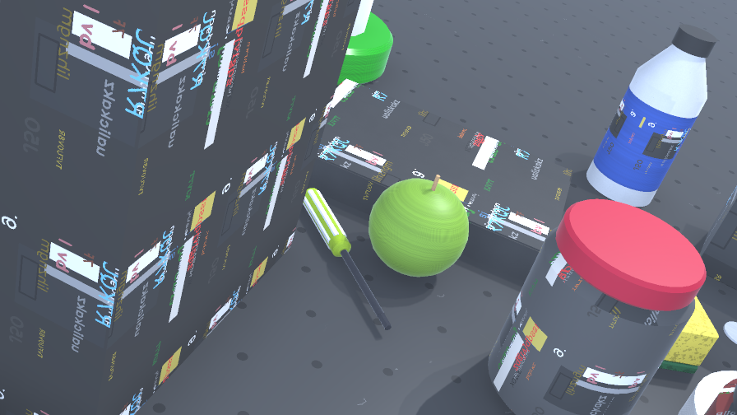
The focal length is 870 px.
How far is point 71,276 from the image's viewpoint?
320mm

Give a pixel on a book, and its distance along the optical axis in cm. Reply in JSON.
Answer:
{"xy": [465, 161], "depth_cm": 63.2}

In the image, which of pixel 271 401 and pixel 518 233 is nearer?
pixel 271 401

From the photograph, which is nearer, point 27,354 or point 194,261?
point 27,354

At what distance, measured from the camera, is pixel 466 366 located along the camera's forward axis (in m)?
0.49

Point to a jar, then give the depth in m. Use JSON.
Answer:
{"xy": [596, 313], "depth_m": 0.410}

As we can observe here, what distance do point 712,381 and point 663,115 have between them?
0.24 meters

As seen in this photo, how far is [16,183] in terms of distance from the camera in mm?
310

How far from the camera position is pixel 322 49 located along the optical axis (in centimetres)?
41.9

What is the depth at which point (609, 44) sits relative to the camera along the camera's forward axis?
1.04 metres

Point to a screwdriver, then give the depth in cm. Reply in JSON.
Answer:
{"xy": [339, 244], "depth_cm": 52.9}

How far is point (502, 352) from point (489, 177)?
18.8cm

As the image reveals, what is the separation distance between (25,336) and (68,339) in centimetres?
2.2

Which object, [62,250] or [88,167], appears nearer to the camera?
[88,167]

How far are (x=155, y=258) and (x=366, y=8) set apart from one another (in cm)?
45.2

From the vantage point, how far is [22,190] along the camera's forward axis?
0.31 metres

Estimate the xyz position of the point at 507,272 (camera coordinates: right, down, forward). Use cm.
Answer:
(9.2, 4.3, 57.4)

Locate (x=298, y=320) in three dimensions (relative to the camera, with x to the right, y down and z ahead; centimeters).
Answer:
(-3.8, 6.3, 47.8)

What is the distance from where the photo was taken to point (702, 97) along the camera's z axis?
0.66 meters

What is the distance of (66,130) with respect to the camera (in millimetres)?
291

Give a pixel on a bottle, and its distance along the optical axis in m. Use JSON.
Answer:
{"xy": [653, 119], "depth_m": 0.665}
